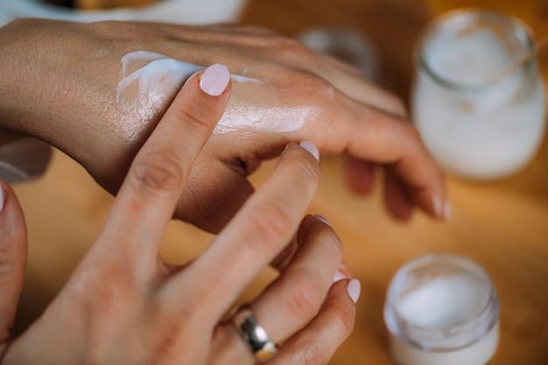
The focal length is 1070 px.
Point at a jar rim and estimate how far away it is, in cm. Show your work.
Pixel: (460, 20)
Edge pixels: (414, 52), (532, 38)
Apparent size = √((532 − 414)² + (52 − 38)²) = 119 px
Real size ≈ 5.6 cm
Depth = focal length × real size / apparent size = 1070 × 5.6 / 119 = 50.4 cm
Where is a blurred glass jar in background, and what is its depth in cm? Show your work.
Pixel: (477, 94)
Edge pixels: (465, 10), (491, 178)
Apparent size = √((491 − 465)² + (178 − 10)²) = 170 px
Real size ≈ 7.9 cm
Depth = focal length × real size / apparent size = 1070 × 7.9 / 170 = 49.7 cm
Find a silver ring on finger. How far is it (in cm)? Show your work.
Pixel: (253, 333)
Edge pixels: (238, 308), (269, 358)
Apparent size = √((269 − 238)² + (358 − 308)²) = 59 px
Real size ≈ 1.9 cm
Depth = focal length × real size / apparent size = 1070 × 1.9 / 59 = 34.5 cm
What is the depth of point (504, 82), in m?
0.484
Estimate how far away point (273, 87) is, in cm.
43.0
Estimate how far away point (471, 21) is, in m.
0.514
